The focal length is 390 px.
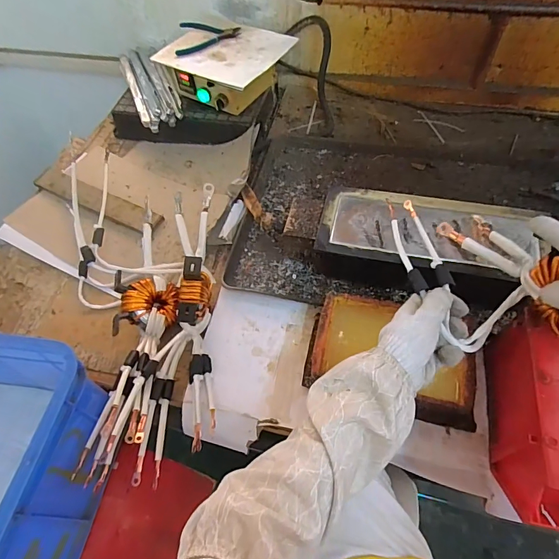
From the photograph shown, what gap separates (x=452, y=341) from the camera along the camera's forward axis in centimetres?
41.5

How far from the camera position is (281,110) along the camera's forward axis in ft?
3.05

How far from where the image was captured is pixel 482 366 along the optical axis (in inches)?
21.87

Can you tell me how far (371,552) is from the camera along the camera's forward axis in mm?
400

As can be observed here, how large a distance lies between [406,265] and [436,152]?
1.423 ft

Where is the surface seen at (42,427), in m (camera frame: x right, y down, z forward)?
(-0.262, 0.164, 0.428)

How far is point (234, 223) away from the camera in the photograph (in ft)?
2.39

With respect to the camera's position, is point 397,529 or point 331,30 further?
point 331,30

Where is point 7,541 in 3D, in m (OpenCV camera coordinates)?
(-0.278, 0.268, 0.396)

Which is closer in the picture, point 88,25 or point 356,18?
point 356,18

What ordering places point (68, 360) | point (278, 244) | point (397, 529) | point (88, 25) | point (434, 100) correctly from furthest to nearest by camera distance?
point (88, 25), point (434, 100), point (278, 244), point (68, 360), point (397, 529)

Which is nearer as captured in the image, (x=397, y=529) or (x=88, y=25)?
(x=397, y=529)

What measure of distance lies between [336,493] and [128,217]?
0.64 meters

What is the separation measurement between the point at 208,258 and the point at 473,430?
0.50 meters

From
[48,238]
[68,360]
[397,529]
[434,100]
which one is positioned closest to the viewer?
[397,529]

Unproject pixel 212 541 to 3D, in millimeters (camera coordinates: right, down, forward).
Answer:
(-51, 202, 298)

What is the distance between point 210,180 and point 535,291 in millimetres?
619

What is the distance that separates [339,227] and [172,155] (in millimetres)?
490

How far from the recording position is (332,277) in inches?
25.57

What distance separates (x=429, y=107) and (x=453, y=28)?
0.16 m

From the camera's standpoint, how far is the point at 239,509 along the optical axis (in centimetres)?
30.1

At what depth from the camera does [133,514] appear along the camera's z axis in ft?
1.82

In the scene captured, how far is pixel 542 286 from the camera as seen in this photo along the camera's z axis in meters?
0.43
